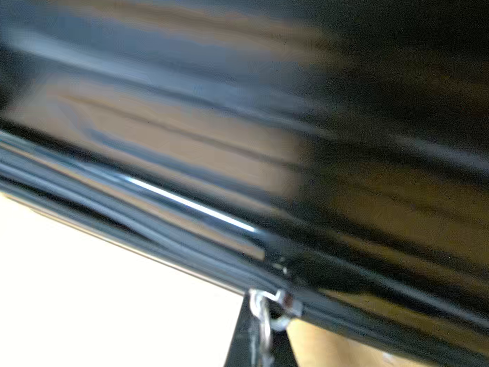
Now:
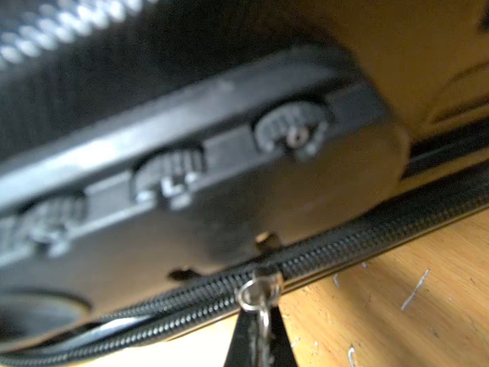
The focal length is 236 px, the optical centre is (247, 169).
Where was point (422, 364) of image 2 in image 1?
out of view
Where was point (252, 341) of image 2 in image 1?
on the gripper
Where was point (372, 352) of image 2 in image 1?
out of view
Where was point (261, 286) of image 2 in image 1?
moved
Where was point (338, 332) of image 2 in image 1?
out of view
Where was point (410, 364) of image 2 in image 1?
out of view
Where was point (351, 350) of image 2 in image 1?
out of view
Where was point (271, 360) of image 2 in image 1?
on the gripper
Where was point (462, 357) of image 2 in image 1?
out of view
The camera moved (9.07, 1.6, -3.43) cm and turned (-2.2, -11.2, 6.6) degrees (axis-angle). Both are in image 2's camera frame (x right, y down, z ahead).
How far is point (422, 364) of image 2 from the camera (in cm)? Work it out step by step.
In image 1: out of view, so can't triangulate
Depth ≈ 13.5 cm
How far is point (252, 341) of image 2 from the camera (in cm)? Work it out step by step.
In image 1: it moves with the camera, so can't triangulate
Depth ≈ 7.1 cm
